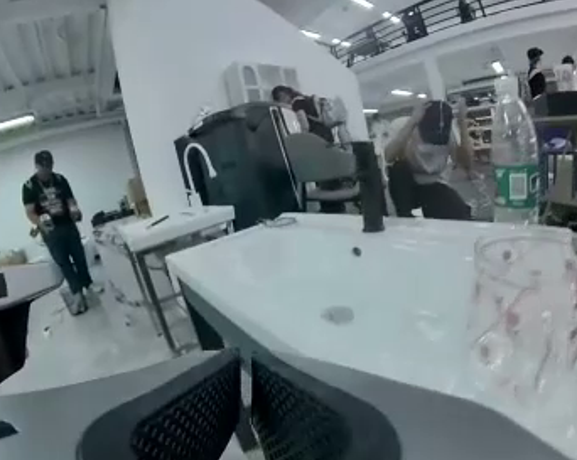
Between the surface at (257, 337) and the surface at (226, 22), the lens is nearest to the surface at (257, 337).
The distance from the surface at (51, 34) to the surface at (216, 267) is 3.11 metres.
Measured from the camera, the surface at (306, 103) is 2.37 metres away.
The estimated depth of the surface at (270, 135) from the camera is 1.50 metres.
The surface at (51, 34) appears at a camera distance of 1.45 metres.
